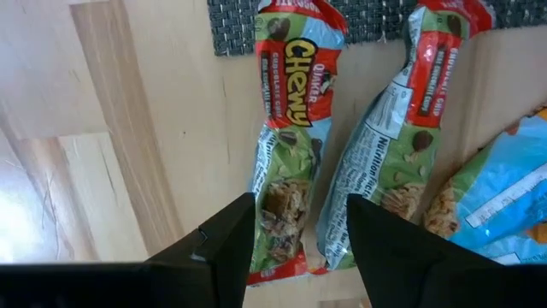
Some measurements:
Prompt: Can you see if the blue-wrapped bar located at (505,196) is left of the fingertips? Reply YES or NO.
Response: NO

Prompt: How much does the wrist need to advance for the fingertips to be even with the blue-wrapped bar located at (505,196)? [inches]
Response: Estimated 0.3 in.

